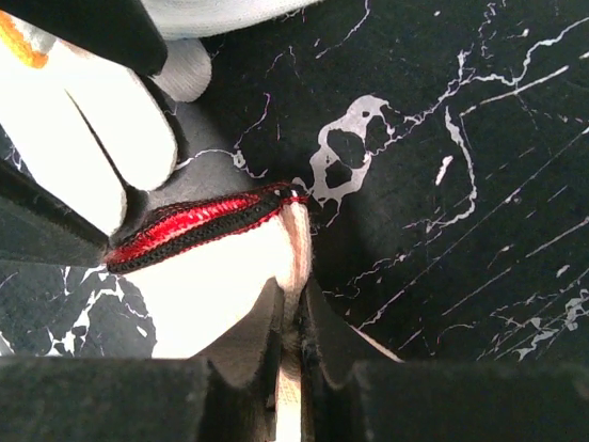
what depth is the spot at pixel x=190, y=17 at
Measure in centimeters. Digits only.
16.1
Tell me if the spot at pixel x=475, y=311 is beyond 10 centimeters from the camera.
Yes
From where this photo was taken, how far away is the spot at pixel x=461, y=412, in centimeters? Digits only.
3.0
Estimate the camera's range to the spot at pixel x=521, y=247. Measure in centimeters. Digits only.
14.1
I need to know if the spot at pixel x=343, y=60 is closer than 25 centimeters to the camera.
Yes
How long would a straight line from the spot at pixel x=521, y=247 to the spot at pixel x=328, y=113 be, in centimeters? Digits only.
8.3
